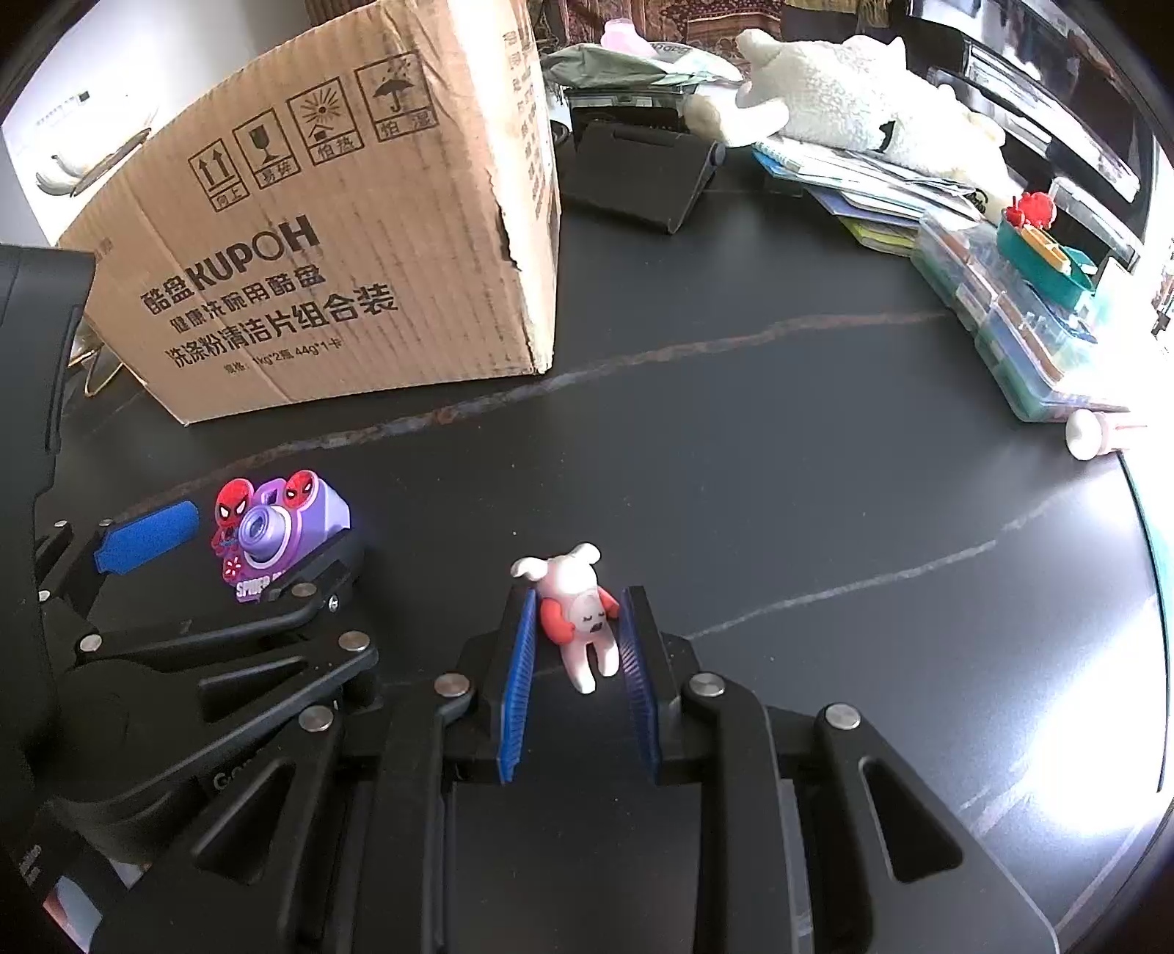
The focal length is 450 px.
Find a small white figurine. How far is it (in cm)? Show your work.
Pixel: (577, 607)
Edge pixels: (545, 631), (610, 595)
Apparent size = √((610 - 545)² + (631 - 595)²) = 74 px
Physical size ≈ 2.0 cm
Distance = focal length × physical size / apparent size = 450 × 2.0 / 74 = 12.2 cm
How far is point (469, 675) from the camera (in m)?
0.079
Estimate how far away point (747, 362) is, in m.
0.175
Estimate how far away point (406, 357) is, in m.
0.167
